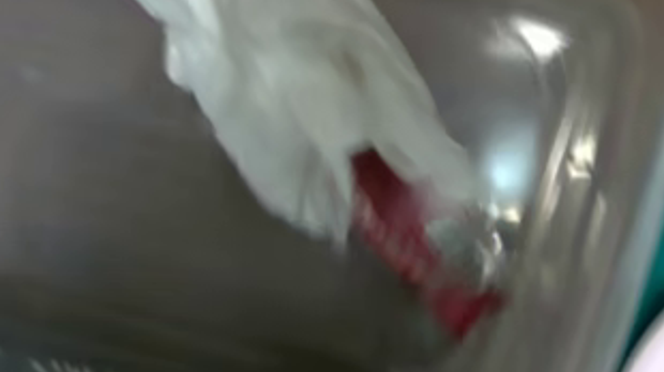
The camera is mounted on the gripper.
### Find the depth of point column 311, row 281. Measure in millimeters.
The depth is 285mm.

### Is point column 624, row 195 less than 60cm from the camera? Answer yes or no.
yes

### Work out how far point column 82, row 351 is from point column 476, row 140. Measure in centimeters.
I get 17.8cm.

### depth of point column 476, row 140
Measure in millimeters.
Looks like 276mm.

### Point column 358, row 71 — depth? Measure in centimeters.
Point column 358, row 71 sits about 20.7cm away.

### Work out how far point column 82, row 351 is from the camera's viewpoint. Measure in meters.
Maybe 0.297m.

